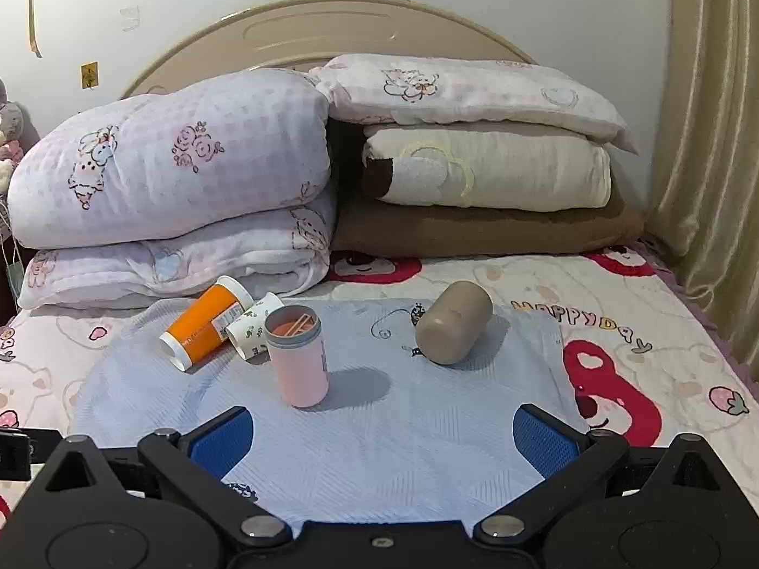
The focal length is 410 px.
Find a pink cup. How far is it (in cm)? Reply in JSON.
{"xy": [293, 329], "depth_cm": 42.5}
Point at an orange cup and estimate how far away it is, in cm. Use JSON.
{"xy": [196, 334], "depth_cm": 50.5}
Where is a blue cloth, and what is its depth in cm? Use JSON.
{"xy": [408, 439], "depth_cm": 43.5}
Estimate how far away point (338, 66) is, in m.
0.705
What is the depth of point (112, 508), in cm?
5.3
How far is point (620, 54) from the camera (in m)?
0.910
